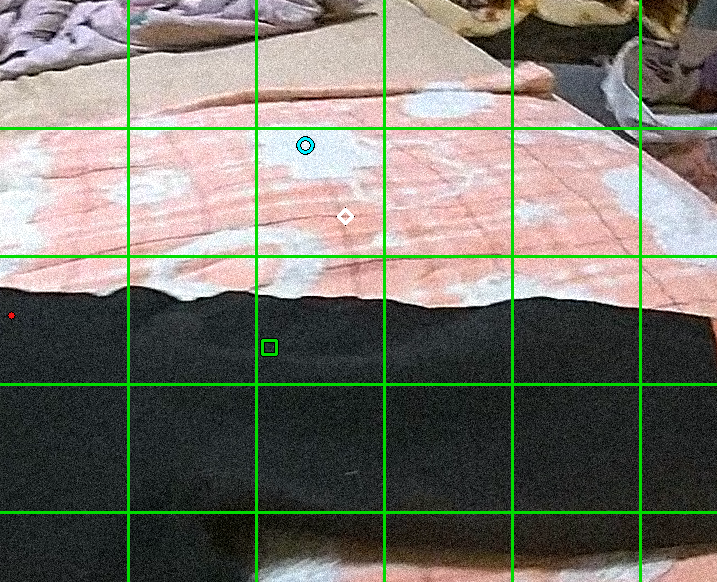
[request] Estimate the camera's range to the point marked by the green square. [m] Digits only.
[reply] 0.280
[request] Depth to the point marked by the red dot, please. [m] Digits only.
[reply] 0.304
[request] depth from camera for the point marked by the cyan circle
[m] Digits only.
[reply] 0.522
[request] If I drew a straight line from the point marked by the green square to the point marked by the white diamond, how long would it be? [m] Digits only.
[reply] 0.148
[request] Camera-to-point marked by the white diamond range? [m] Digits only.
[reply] 0.407
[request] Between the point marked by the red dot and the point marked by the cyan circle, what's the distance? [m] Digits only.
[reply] 0.282
